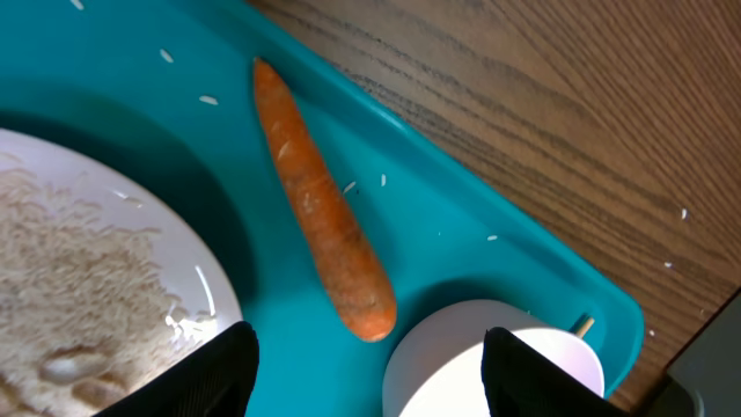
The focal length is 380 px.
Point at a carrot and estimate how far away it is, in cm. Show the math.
Position in the image: (353, 277)
Edge pixels: (254, 87), (384, 336)
Apparent size = sqrt((384 - 254)^2 + (336 - 87)^2) = 281 px
Actual size ≈ 11.7 cm
Distance = focal length * actual size / apparent size = 380 * 11.7 / 281 = 15.8 cm
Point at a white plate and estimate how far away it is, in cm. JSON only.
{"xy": [191, 273], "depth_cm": 16.3}
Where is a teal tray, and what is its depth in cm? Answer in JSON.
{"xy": [96, 96], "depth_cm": 13.9}
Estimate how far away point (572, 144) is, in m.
0.20
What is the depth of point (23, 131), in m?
0.14
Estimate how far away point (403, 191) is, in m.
0.18
